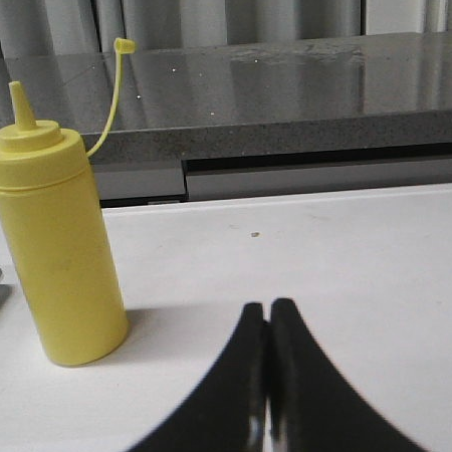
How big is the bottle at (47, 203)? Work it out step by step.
True size ≈ 20.1 cm
Opposite edges: (10, 84), (96, 358)
Size in the image = √((96 − 10)² + (358 − 84)²) = 287 px
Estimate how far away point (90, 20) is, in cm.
110.7
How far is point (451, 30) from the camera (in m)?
1.097
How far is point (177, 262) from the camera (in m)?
0.489
